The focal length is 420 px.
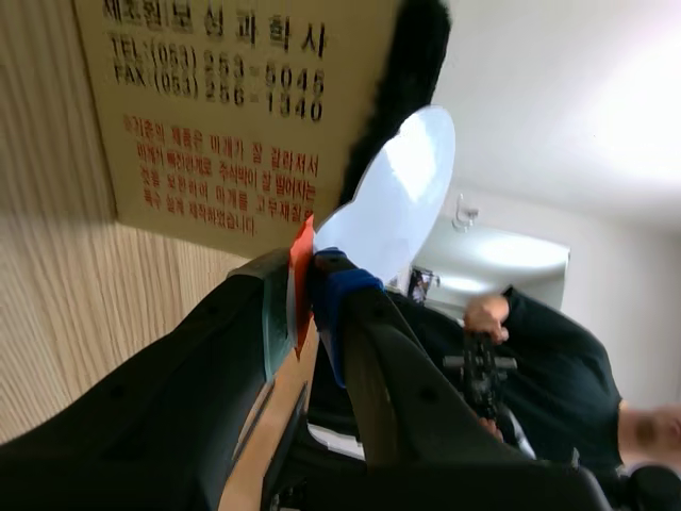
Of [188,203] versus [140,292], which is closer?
[188,203]

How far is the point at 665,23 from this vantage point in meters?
1.097

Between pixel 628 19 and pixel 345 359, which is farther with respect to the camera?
pixel 628 19

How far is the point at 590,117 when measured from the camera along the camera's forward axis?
60.42 inches

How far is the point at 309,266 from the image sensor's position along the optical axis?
0.120 meters

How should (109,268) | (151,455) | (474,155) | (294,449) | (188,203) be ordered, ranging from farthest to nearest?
(474,155) > (294,449) > (109,268) > (188,203) > (151,455)

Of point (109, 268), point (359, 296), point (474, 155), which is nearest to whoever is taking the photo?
point (359, 296)

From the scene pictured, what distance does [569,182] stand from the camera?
2.032 m

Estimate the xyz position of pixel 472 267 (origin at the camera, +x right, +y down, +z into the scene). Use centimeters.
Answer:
(77.0, 9.0, 254.6)

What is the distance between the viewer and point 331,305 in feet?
0.331

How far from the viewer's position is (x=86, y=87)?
148mm

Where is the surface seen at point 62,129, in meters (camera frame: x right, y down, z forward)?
(-0.102, -0.044, 0.147)

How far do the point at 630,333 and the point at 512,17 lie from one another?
1.772 m

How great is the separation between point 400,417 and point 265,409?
506mm

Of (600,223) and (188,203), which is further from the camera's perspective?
(600,223)

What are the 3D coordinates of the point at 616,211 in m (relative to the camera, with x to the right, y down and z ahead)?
(1.412, -0.219, 2.157)

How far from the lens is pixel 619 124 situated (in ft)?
4.975

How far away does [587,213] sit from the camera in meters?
2.285

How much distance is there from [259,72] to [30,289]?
11.6cm

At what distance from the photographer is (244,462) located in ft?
1.627

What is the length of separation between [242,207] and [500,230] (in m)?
2.438

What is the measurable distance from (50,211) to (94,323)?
2.36 inches

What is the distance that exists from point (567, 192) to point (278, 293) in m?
2.359
